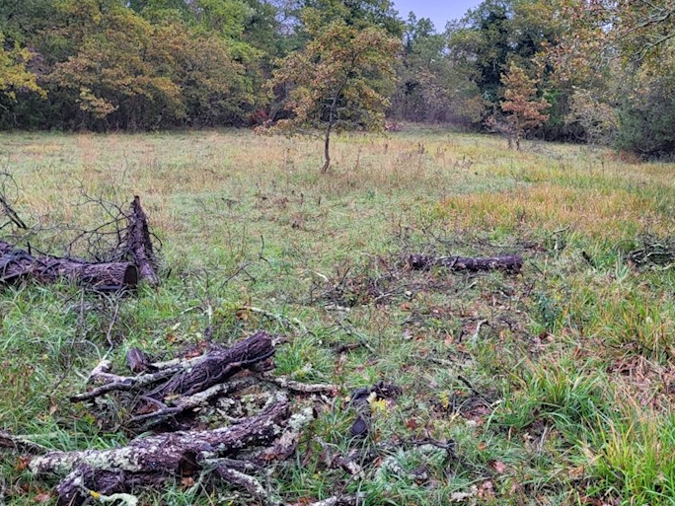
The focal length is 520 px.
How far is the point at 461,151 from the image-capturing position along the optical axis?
2012cm

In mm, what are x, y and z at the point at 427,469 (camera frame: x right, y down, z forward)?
(473, 1065, 2726)

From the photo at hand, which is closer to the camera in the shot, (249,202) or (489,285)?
(489,285)

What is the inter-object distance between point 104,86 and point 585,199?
25.1 meters

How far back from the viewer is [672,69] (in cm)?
952

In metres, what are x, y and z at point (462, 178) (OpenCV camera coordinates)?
(3.25, -1.96, 13.04)

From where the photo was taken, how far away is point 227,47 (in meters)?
31.1

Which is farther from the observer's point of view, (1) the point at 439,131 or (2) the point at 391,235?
(1) the point at 439,131

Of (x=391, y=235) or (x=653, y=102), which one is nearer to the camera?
(x=391, y=235)

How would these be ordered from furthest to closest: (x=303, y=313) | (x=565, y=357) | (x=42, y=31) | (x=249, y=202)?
1. (x=42, y=31)
2. (x=249, y=202)
3. (x=303, y=313)
4. (x=565, y=357)

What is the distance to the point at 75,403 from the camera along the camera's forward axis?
11.2 feet

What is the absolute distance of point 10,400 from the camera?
339cm

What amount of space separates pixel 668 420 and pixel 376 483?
1.53m

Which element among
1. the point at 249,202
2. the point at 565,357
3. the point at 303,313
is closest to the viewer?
the point at 565,357

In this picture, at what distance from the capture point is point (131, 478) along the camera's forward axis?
2.72 m

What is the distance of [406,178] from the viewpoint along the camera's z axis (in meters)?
12.4

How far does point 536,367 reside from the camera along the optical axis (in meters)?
3.42

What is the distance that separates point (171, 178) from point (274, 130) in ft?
11.0

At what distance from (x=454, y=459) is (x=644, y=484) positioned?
2.99 ft

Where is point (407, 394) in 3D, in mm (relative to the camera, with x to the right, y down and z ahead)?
(473, 887, 3481)

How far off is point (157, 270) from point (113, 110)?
25174 millimetres

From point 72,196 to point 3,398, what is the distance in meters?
7.36

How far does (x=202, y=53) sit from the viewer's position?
94.9ft
